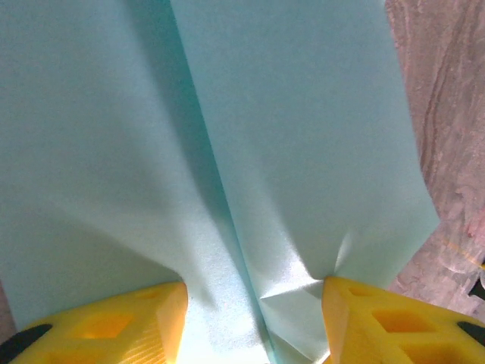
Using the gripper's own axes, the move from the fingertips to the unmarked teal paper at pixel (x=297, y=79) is 0.012 m right, 0.063 m up and 0.012 m forward.
